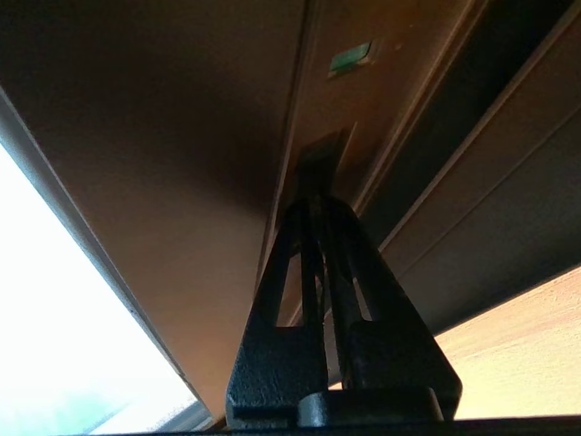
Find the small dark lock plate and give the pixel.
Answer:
(319, 158)

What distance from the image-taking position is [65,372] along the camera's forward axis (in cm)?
104.7

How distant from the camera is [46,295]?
44.30 inches

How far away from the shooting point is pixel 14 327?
107.1 centimetres

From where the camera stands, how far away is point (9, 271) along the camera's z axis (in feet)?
3.72
